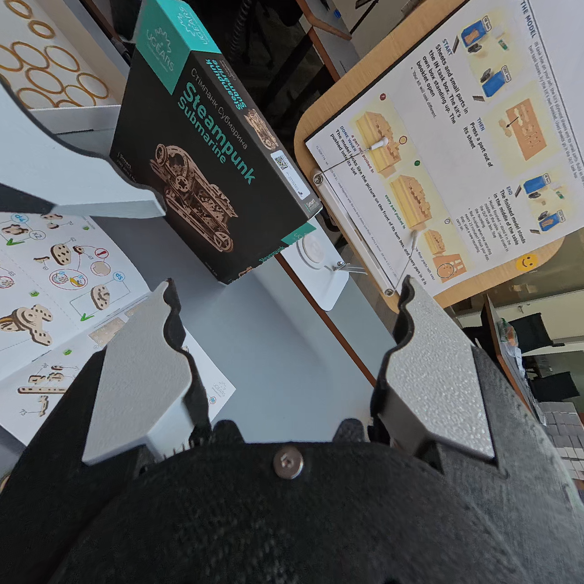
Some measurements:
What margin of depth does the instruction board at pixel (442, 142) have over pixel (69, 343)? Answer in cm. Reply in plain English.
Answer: Close to 8.3 centimeters.
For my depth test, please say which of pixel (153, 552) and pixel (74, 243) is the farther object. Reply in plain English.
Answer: Pixel (74, 243) is further.
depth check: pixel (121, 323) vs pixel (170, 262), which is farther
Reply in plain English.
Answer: Pixel (170, 262) lies farther out.
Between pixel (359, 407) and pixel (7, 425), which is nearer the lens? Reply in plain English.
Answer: That would be pixel (7, 425).
